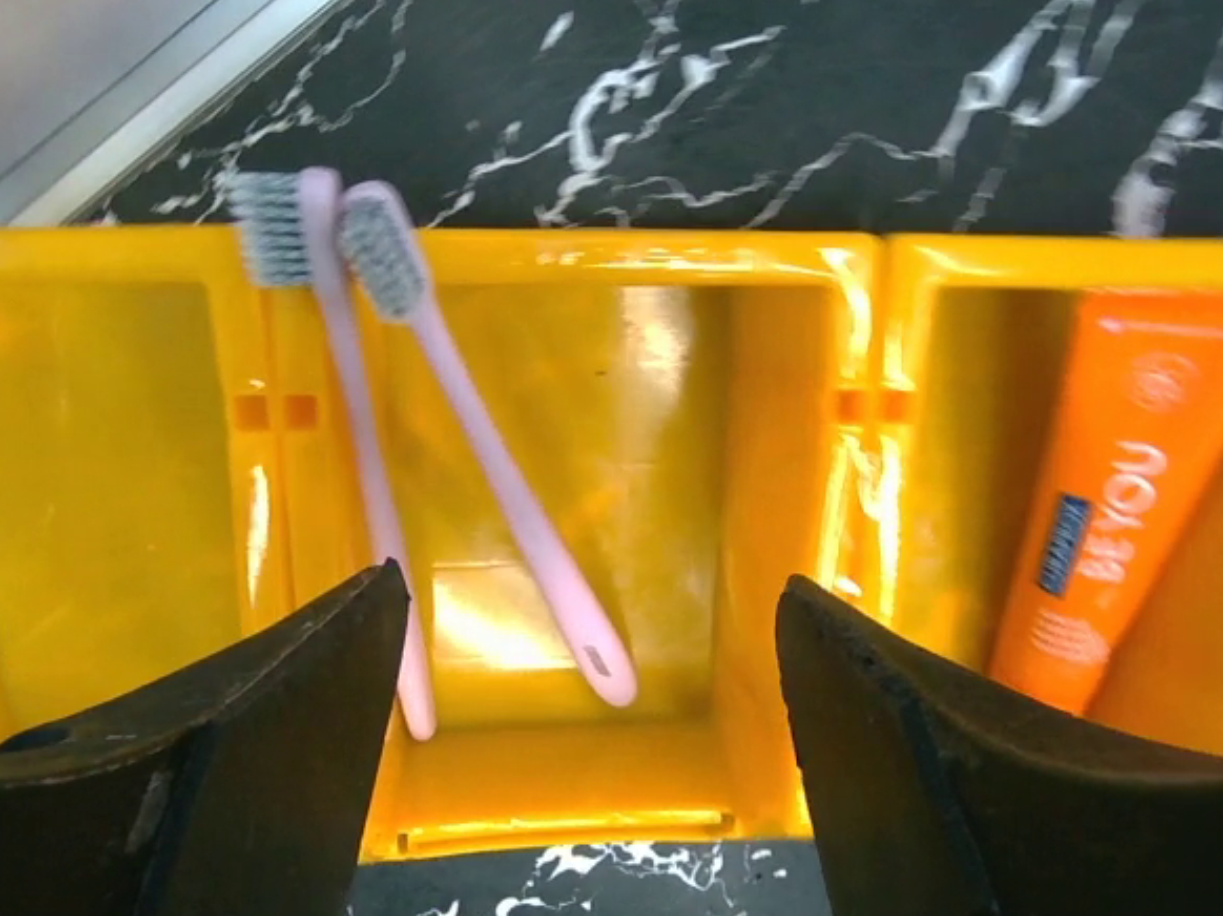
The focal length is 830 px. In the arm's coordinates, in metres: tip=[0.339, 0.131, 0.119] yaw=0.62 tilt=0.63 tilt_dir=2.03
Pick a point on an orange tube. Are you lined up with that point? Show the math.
Orange tube: pixel (1108, 522)
Where the gripper would land if lowered straight down: (552, 460)
Offset right in the picture ~ 0.143 m
Offset up in the picture ~ -0.008 m
Picture right, in the arm's axes = (cos(yaw), sin(yaw)) = (cos(0.62), sin(0.62)) = (0.814, 0.581)
Picture up, in the arm's axes = (-sin(yaw), cos(yaw)) = (-0.581, 0.814)
Move = offset right * picture right + offset up * picture up = 0.143 * (0.814, 0.581) + (-0.008) * (-0.581, 0.814) = (0.121, 0.077) m
Target = tip + move = (0.339, 0.131) + (0.121, 0.077) = (0.460, 0.208) m
Length of the move = sqrt(0.121**2 + 0.077**2) = 0.143 m
Lined up (within 0.02 m)? 0.143 >= 0.02, so no
